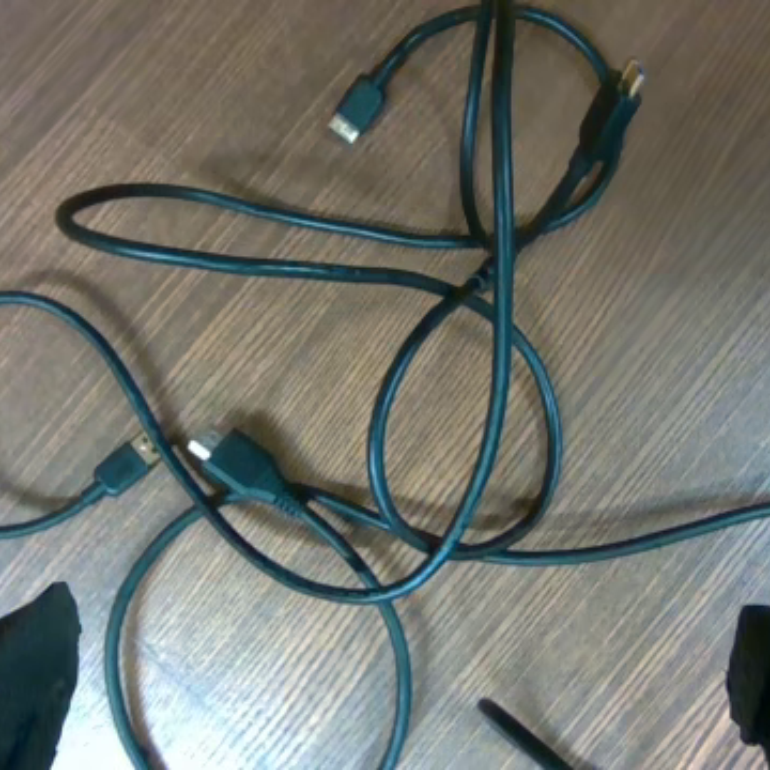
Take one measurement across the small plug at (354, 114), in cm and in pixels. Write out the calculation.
Actual size ≈ 2.7 cm
Endpoints: (340, 137), (375, 83)
Size in pixels = sqrt((375 - 340)^2 + (137 - 83)^2) = 64 px
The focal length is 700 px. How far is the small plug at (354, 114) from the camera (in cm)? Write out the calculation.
Depth = focal length * actual size / size in pixels = 700 * 2.7 / 64 = 29.5 cm
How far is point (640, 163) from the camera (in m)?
0.300
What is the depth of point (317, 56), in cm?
31.5
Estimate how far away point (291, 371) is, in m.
0.297
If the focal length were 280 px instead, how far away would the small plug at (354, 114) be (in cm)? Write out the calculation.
Depth = focal length * actual size / size in pixels = 280 * 2.7 / 64 = 11.8 cm
